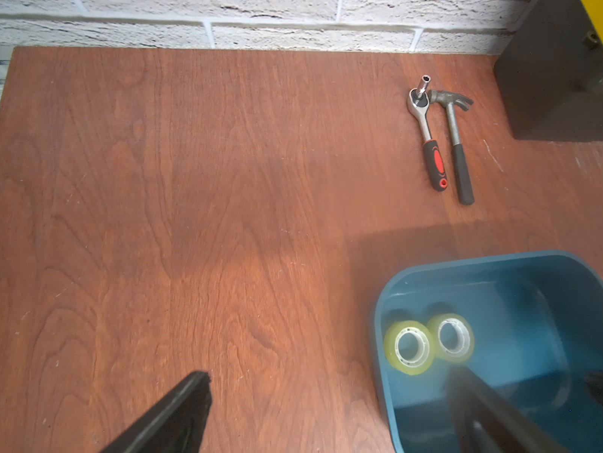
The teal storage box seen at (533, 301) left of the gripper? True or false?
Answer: False
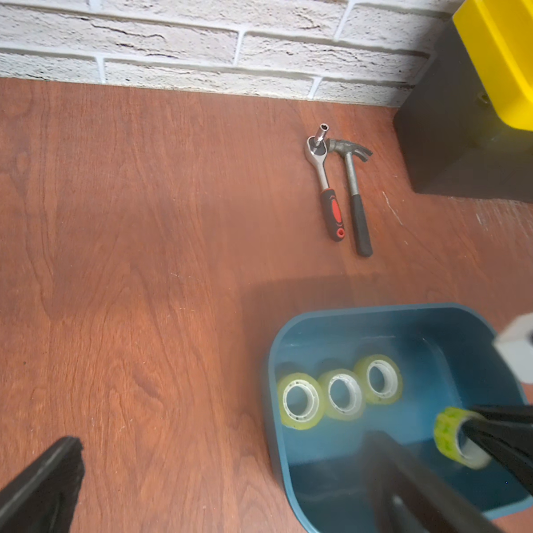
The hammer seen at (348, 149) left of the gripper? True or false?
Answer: False
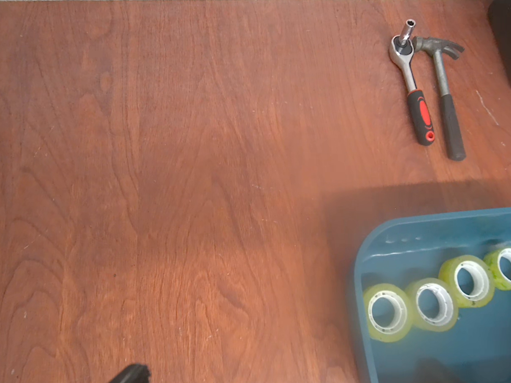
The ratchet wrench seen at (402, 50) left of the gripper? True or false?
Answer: False
